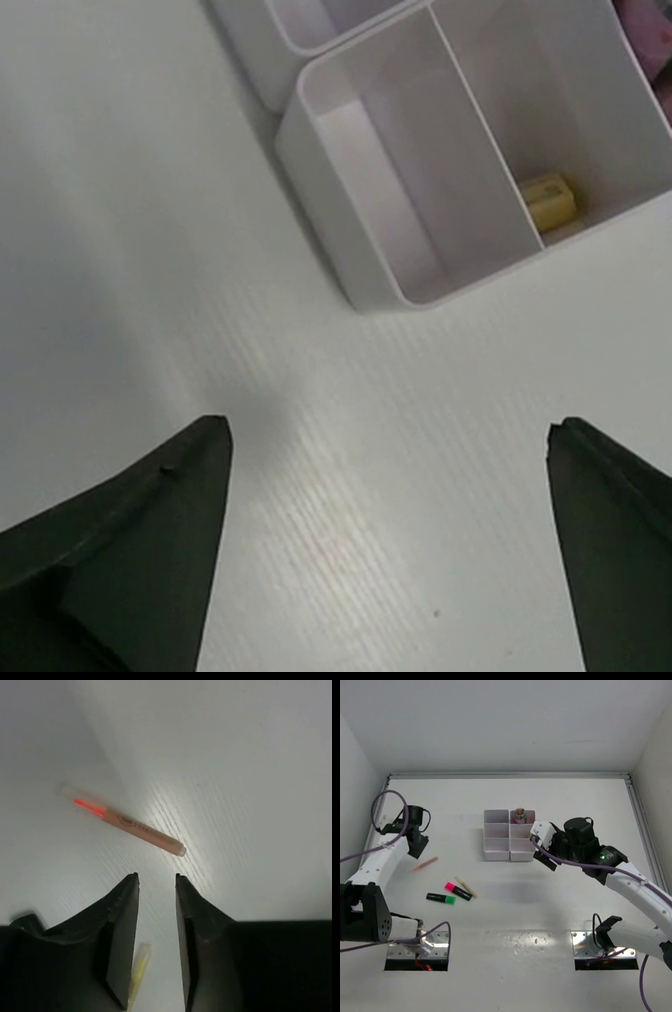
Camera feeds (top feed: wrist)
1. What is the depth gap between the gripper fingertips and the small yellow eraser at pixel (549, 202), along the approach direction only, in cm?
The small yellow eraser at pixel (549, 202) is 15.4 cm ahead.
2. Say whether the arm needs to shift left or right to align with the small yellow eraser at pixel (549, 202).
From what I can see, right.
